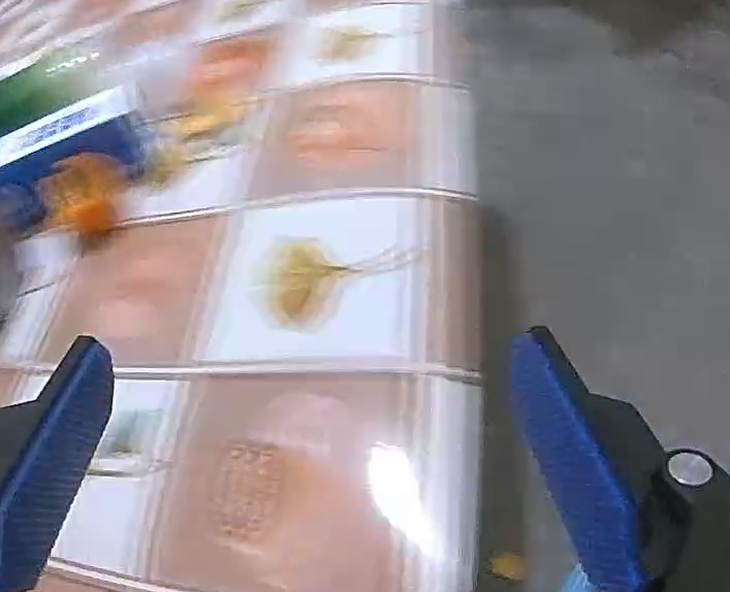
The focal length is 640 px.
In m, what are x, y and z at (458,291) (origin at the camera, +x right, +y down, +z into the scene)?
(0.038, -0.001, 0.259)

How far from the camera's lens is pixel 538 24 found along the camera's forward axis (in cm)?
114.6

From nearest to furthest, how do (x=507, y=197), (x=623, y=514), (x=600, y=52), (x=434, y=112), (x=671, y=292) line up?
(x=623, y=514), (x=434, y=112), (x=671, y=292), (x=507, y=197), (x=600, y=52)

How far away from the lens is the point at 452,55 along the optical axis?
1.215 feet

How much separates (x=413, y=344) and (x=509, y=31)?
3.561 ft

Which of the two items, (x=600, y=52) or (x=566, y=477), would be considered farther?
(x=600, y=52)

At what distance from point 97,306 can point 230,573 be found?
0.15 meters

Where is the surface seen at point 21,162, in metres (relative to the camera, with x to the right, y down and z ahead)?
(-0.198, -0.072, 0.325)

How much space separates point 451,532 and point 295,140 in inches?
8.61

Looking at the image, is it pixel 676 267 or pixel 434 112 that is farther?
pixel 676 267

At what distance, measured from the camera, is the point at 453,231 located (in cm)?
27.9

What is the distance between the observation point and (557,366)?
10.2 cm

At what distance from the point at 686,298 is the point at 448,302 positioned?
0.60 meters

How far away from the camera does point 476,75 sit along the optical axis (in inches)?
43.12

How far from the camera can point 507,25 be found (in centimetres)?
117.0

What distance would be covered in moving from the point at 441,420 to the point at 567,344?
565 mm

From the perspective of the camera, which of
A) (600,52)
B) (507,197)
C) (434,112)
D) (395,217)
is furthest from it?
(600,52)

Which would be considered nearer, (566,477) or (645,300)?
(566,477)

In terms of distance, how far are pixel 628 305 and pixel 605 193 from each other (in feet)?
0.64

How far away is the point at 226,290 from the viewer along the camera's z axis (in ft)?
0.91

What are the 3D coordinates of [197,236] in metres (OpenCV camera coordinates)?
(-0.082, -0.028, 0.304)

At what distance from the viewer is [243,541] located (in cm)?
20.7

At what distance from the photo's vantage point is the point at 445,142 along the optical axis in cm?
31.4
